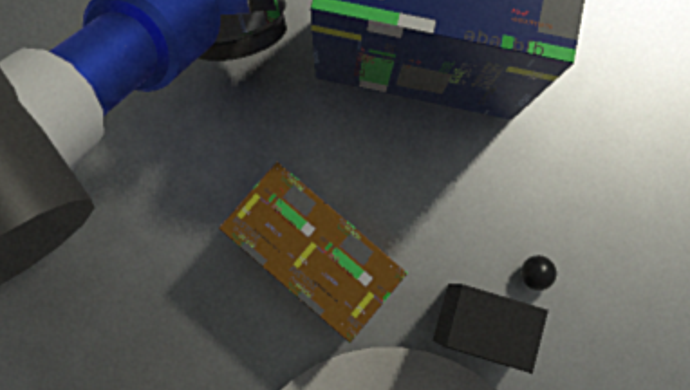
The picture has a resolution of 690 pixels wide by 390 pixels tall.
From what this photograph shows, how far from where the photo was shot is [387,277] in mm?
625

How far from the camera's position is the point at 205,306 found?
0.693 metres

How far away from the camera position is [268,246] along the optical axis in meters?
0.626

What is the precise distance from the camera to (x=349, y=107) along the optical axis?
2.332 feet

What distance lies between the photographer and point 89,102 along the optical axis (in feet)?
1.460
